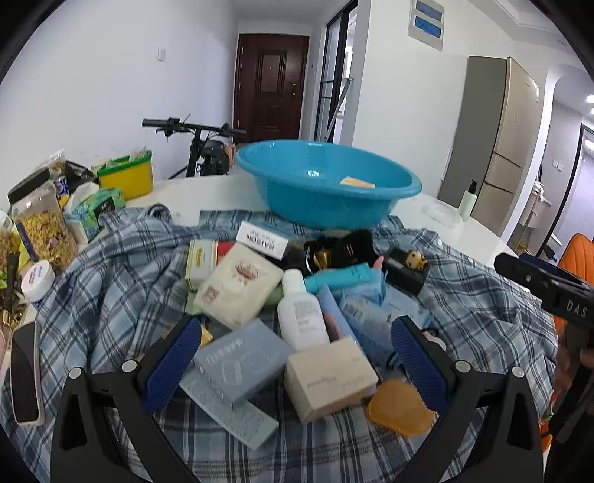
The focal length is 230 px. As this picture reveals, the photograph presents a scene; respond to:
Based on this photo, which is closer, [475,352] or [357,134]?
[475,352]

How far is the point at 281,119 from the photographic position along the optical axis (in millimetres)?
3532

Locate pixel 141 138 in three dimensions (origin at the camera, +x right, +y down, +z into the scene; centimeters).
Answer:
(-77.9, -56.3, 84.4)

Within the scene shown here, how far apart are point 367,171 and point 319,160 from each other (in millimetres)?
118

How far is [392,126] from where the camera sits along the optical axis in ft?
4.548

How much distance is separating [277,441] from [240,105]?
4.226 metres

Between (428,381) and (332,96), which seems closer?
(428,381)

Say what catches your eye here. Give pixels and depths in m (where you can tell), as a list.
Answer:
- yellow tub [128,178]: 0.373 m
- blue basin [327,186]: 0.259 m
- white bottle [301,316]: 0.179 m
- grey-blue box [241,360]: 0.141 m
- beige box [329,377]: 0.127 m
- cereal jar [43,223]

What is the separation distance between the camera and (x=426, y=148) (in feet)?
4.907

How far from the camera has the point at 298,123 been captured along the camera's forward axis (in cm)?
361.0

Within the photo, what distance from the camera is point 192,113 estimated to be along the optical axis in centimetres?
150.0

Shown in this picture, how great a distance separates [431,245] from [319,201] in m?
0.226

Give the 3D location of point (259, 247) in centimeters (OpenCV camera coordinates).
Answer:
(-3.9, -0.4, 23.5)

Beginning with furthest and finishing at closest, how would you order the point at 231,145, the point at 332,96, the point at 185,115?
the point at 231,145 → the point at 332,96 → the point at 185,115

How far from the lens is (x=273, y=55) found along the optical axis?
274.9 cm

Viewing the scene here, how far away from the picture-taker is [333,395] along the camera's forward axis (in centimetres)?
11.8

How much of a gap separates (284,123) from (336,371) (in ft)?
13.716

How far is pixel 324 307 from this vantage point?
200mm
